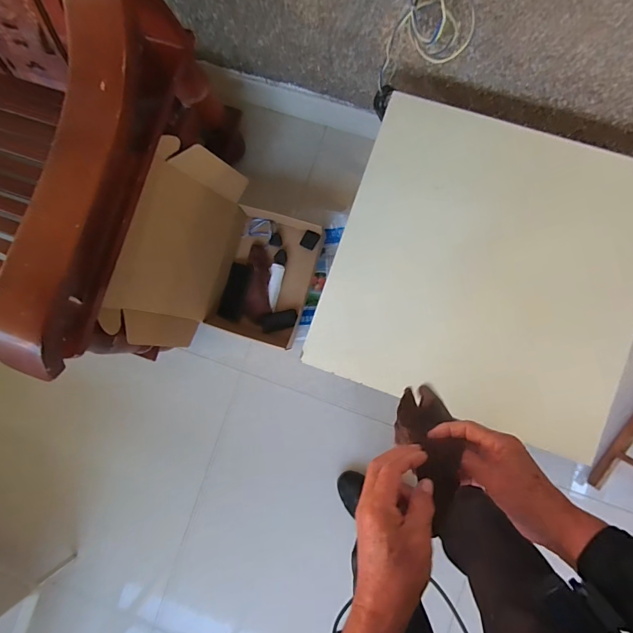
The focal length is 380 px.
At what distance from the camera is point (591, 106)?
77.1 centimetres

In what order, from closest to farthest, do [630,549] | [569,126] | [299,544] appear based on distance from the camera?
[630,549], [569,126], [299,544]

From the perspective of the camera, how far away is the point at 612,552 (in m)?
0.32

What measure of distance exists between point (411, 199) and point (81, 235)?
0.62 meters

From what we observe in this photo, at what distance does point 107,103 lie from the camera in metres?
0.63

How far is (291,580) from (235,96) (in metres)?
1.52

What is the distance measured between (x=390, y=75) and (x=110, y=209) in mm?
652

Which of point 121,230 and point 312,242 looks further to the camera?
point 312,242

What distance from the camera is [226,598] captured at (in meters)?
1.16

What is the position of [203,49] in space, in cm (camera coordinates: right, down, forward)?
(-29.9, -70.4, 100.6)

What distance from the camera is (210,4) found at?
0.85 meters

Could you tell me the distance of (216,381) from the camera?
115.0 centimetres

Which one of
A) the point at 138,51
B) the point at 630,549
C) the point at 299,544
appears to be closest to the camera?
the point at 630,549

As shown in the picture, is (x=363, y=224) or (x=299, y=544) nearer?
(x=363, y=224)

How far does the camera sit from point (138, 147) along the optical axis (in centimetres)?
73.4

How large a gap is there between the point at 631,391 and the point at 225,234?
1195 mm

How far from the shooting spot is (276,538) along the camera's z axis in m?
1.24

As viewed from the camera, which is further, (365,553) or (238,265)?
(238,265)

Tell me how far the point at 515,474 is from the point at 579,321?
0.52 meters

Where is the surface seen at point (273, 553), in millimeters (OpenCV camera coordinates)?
(-140, 764, 1231)

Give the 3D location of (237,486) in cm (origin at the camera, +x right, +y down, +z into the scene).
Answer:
(-25.1, 54.2, 122.0)

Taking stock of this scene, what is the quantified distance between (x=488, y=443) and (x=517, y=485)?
48 millimetres

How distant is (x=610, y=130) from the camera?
0.82 meters
